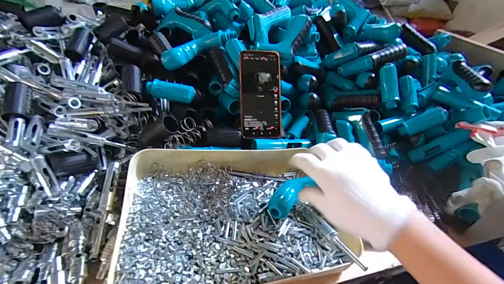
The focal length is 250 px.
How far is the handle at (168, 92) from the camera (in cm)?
44.7
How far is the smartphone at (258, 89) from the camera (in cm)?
46.9
